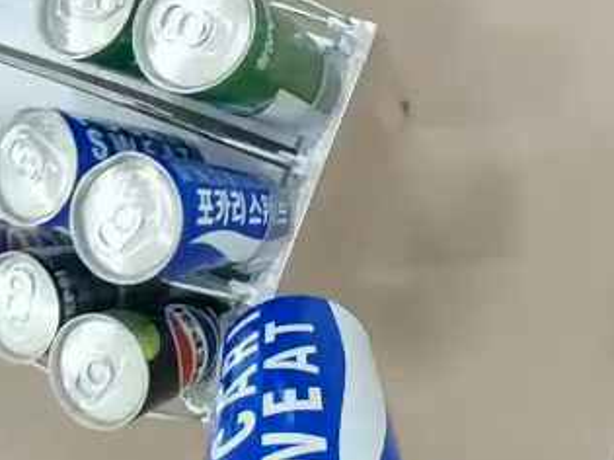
<question>Tell me the width of the blue can at (151,215) in the real world. Use cm. Answer in JSON.</question>
<answer>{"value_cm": 4.7}</answer>
<question>What's the range from the camera to the blue can at (151,215), in cm? Answer in JSON.</question>
<answer>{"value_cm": 26.7}</answer>
<question>Work out how far the green can at (213,41) is from the blue can at (151,215). Use cm. Answer in JSON.</question>
<answer>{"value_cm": 7.1}</answer>
